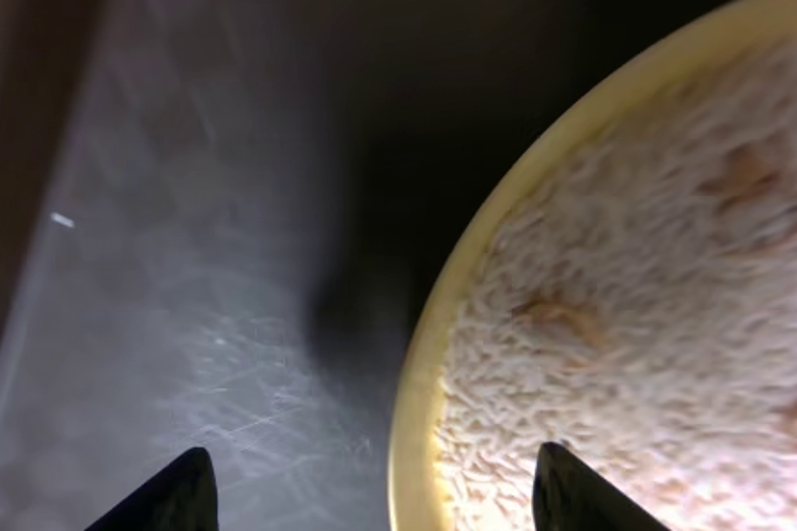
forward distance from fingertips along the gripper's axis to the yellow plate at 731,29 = 2.0 inches
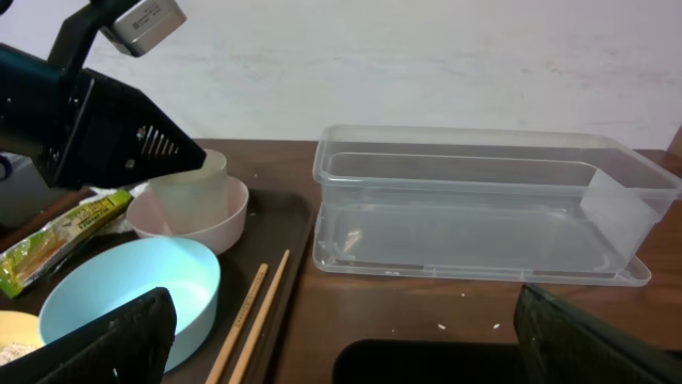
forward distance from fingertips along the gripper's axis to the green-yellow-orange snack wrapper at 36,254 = 7.6 inches
